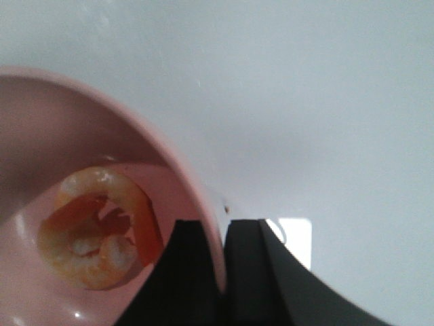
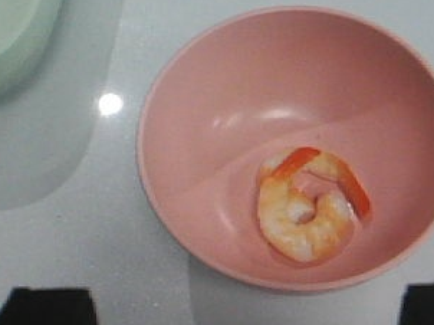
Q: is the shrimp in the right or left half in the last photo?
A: right
